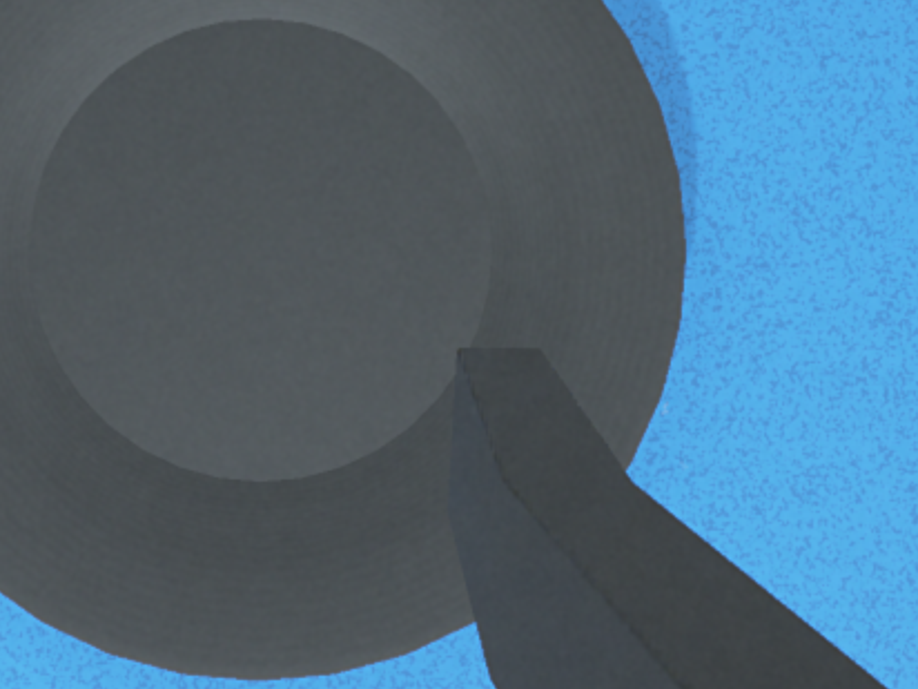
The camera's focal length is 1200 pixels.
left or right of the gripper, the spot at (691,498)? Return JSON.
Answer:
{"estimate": "right"}
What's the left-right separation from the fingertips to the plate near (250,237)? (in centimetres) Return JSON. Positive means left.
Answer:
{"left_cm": -0.3}
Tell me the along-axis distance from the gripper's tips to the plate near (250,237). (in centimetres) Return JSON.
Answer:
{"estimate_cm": 12.7}
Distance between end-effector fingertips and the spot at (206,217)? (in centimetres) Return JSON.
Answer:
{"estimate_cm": 12.9}
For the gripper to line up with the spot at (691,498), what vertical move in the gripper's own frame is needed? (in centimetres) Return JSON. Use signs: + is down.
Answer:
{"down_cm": 7.3}
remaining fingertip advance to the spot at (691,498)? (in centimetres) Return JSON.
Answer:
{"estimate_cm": 11.4}
